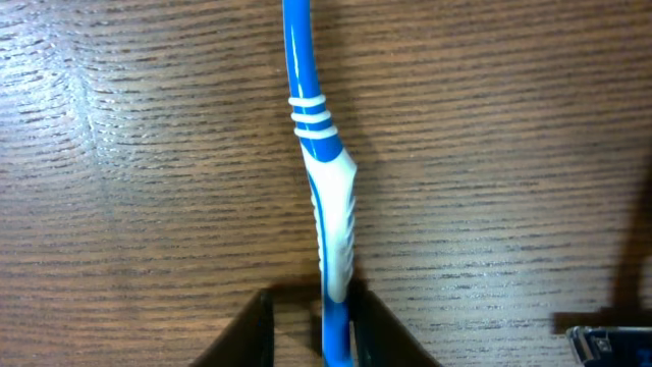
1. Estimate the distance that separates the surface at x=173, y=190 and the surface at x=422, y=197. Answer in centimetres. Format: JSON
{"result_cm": 6.5}
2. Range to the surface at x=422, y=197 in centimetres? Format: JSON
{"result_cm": 8.7}
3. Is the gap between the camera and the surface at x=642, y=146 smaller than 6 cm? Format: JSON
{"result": false}
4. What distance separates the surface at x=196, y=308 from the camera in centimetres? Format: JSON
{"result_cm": 9.7}
